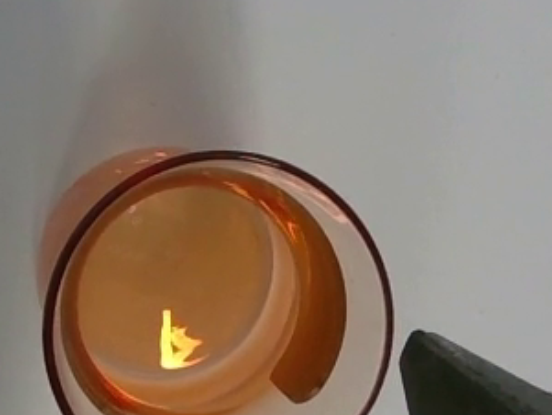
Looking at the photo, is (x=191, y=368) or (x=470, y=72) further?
(x=470, y=72)

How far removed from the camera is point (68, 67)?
257 mm

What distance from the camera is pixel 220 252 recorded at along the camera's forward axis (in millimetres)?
272

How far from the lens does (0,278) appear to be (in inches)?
9.88

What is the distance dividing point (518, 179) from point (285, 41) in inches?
4.36

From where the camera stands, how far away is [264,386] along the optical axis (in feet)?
0.66

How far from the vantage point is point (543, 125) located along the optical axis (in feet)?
1.01

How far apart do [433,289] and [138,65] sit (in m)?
0.14

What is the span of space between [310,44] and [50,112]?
0.10 meters

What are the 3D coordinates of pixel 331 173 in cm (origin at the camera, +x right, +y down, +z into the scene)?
(2.1, -1.3, 28.4)

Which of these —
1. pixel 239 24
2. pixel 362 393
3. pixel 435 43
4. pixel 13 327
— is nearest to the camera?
pixel 362 393

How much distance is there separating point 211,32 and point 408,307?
132 mm

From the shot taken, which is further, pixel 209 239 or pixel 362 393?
pixel 209 239

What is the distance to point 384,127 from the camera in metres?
0.29

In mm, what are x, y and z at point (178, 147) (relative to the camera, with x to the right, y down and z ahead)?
(-37, -22, 268)

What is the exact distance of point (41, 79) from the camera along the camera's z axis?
25.4 centimetres

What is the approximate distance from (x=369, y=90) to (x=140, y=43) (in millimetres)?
90

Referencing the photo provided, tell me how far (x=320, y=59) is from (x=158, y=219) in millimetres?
87

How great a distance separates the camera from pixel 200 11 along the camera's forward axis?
0.27 meters

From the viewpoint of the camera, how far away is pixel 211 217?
271mm

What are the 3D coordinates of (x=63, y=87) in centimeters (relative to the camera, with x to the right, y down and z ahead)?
(-7.7, -4.3, 25.6)

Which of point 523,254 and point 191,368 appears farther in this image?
point 523,254

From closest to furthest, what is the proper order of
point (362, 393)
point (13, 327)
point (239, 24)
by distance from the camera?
1. point (362, 393)
2. point (13, 327)
3. point (239, 24)
